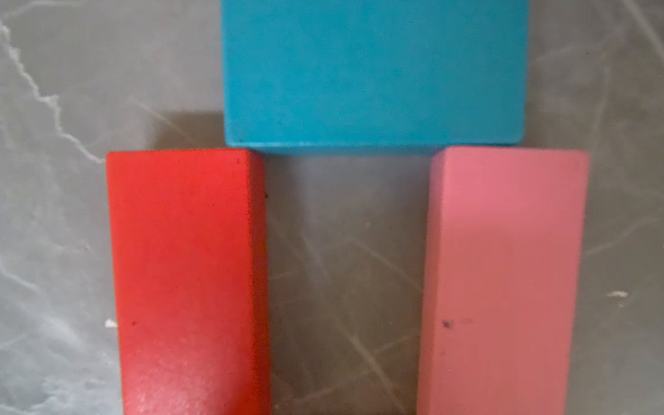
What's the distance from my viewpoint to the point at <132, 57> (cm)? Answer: 9.1 centimeters.
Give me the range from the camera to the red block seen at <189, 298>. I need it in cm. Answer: 7.5 centimeters.
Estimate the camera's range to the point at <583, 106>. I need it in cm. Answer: 8.8 centimeters.
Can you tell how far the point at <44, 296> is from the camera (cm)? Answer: 9.1 centimeters.
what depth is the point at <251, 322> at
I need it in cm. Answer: 7.5 centimeters.
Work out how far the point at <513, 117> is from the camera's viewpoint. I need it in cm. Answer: 7.4 centimeters.
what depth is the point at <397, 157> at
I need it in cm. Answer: 8.9 centimeters.
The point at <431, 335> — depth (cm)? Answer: 7.8 centimeters.
